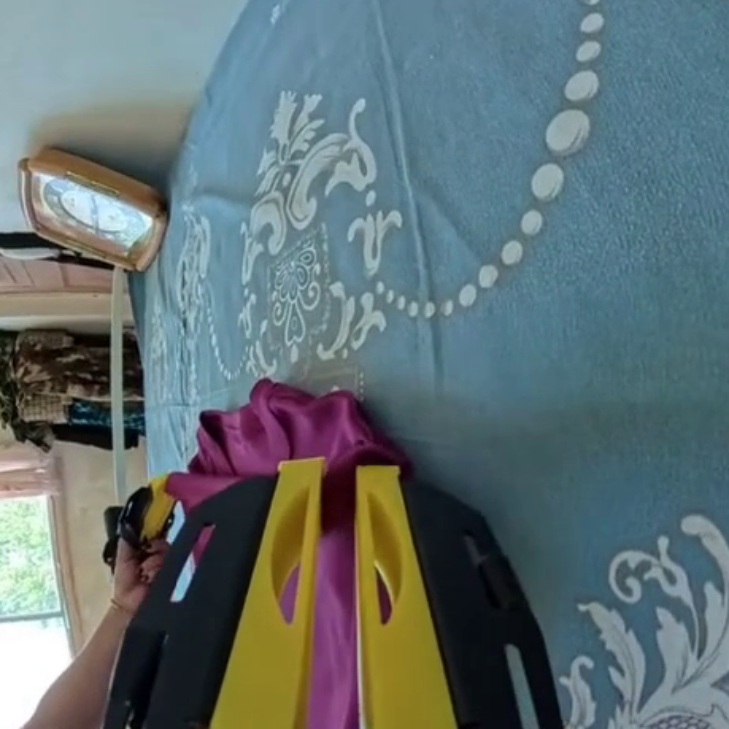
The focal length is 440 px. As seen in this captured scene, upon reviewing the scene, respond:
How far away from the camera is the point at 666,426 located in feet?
0.435

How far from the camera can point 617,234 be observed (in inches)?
6.10

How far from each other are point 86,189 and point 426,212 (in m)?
1.021

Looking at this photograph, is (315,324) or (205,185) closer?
(315,324)

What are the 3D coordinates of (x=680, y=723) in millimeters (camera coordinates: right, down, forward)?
(118, 116, 99)

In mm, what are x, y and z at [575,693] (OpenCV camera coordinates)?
(92, 129, 138)

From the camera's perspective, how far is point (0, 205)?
1011 mm

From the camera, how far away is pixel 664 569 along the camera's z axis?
0.403 feet

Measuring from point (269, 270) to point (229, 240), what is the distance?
0.162 meters

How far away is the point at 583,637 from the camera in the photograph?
14.2 cm

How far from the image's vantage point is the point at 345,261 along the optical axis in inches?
12.91

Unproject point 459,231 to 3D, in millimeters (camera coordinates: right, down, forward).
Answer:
(49, -71, 230)

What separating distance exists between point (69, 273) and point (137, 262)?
960 mm

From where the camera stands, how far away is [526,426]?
18.5 cm

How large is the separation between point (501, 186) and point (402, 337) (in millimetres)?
102

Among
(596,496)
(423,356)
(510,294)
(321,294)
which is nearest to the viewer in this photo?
(596,496)

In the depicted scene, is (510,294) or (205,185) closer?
(510,294)

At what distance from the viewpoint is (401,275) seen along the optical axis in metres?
0.270

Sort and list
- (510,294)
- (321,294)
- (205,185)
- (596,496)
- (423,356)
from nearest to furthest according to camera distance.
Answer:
(596,496), (510,294), (423,356), (321,294), (205,185)

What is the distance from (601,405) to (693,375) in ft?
0.124

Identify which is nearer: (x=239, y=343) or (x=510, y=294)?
(x=510, y=294)

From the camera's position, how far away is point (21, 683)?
2.523 m

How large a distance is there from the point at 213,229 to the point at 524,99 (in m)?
0.545
